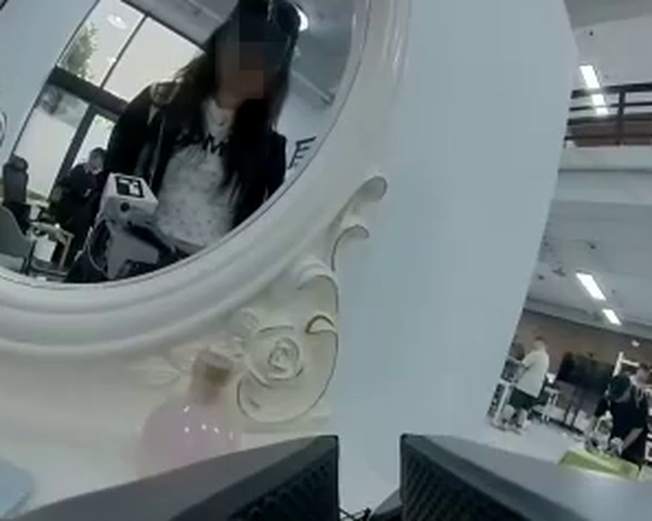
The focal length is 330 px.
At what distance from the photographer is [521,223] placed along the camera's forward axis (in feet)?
2.20

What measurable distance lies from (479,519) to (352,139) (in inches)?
13.98

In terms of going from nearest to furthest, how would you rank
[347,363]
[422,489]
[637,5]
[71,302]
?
[422,489] → [71,302] → [347,363] → [637,5]

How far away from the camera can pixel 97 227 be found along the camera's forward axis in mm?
267

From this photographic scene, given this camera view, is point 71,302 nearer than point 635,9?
Yes

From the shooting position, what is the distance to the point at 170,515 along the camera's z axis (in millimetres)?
59

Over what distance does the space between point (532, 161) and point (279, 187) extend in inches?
24.99

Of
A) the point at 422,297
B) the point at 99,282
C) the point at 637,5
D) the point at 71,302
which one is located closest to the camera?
the point at 71,302

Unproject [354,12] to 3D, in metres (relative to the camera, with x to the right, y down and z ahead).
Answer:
(0.026, -0.309, 0.359)

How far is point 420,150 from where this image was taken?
1.429ft

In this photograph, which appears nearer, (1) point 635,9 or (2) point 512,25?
(2) point 512,25

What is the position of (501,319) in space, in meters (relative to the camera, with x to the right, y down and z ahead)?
(0.398, 0.136, 0.681)

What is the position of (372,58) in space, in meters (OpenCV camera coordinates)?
(0.049, -0.242, 0.360)

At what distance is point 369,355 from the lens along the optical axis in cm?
44.1

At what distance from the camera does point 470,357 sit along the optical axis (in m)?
0.62

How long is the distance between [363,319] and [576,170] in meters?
2.86

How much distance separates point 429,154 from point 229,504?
46.6 cm

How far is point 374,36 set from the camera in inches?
14.00

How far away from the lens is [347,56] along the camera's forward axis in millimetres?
367

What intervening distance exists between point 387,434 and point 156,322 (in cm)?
40.3

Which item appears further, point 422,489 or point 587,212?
point 587,212

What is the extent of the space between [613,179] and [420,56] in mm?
2650

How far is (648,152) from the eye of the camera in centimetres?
173.8
